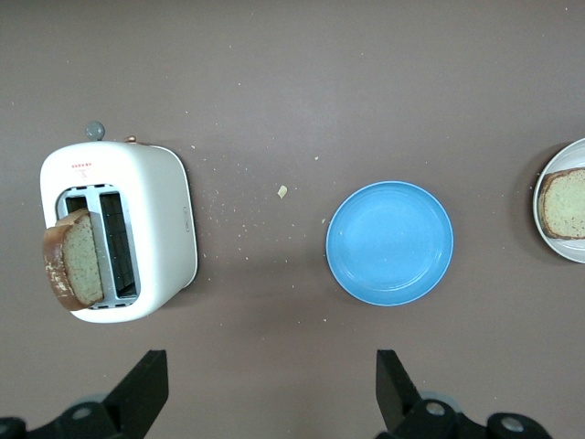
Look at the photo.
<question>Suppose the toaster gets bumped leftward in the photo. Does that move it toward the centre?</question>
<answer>No.</answer>
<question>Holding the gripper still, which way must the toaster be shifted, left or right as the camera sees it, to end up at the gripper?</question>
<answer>Right.</answer>
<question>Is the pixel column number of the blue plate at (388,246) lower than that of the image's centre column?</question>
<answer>No.</answer>
